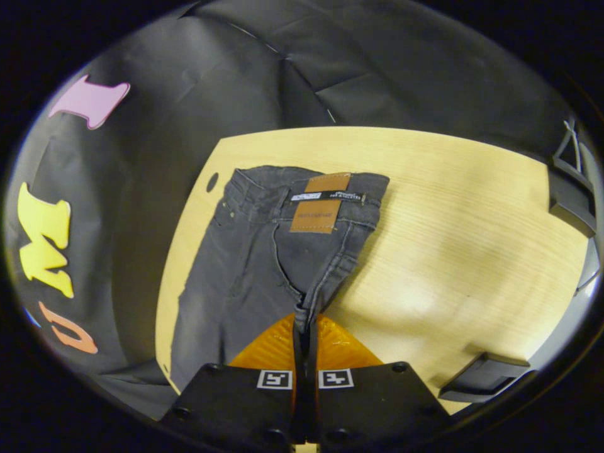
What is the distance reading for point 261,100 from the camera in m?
0.509

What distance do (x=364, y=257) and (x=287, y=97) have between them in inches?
26.27

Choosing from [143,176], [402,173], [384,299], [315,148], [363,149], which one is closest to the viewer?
[384,299]

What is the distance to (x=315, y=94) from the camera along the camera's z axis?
0.623 meters

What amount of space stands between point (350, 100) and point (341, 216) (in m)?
0.731

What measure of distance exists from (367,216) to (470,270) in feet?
0.315

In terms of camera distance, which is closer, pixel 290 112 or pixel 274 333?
pixel 274 333

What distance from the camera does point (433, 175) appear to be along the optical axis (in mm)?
142

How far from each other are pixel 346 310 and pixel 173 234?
0.567 m

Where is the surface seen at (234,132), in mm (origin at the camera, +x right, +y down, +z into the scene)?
(-207, -331, 535)

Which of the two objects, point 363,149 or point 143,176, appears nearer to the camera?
point 363,149

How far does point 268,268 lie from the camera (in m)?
0.203

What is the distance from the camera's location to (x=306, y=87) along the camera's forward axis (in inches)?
22.95

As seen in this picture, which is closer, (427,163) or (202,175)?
(427,163)

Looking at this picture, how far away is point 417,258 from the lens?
134 mm

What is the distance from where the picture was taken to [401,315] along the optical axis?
127mm

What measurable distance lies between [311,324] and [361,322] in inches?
2.13

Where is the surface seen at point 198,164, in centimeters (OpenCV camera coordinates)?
(-30.6, -21.0, 51.3)

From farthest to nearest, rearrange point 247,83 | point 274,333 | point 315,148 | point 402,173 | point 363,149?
point 247,83, point 315,148, point 363,149, point 402,173, point 274,333

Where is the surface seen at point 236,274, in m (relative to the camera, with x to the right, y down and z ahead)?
(-0.082, 0.067, 0.236)

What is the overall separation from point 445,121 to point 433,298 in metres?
0.841

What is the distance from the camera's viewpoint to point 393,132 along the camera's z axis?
17.9cm

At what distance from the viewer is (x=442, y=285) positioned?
0.115 m
